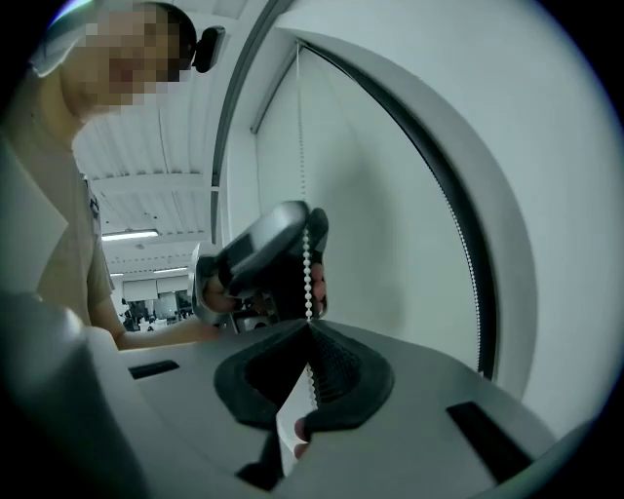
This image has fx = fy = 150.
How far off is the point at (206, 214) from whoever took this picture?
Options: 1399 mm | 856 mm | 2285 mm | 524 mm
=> 2285 mm
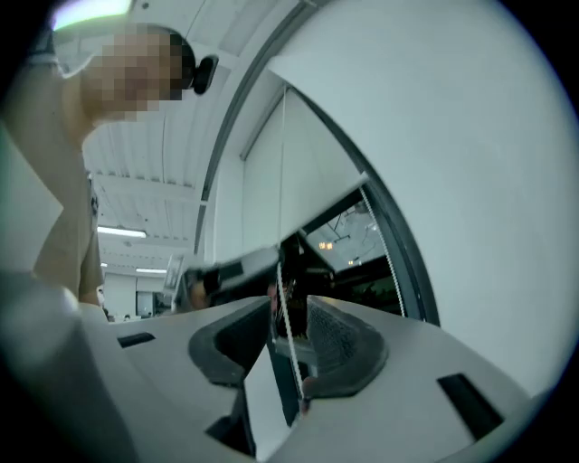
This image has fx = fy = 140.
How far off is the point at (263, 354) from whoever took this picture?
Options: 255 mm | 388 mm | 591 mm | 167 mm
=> 591 mm
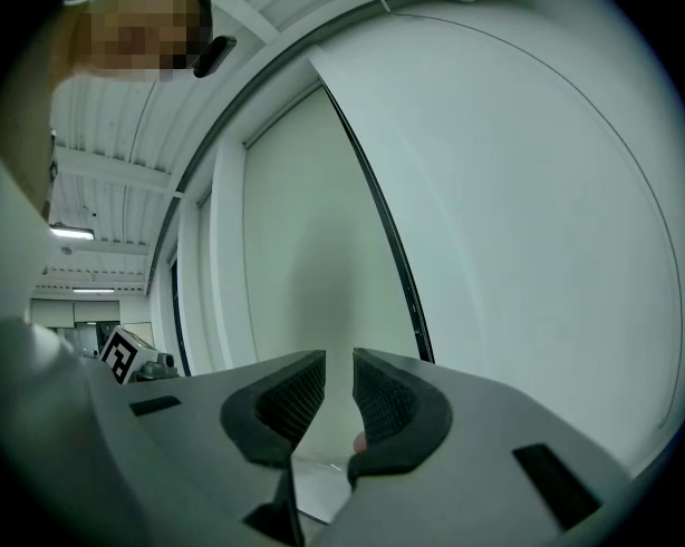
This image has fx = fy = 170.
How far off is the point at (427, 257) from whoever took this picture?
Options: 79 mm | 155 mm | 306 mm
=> 306 mm
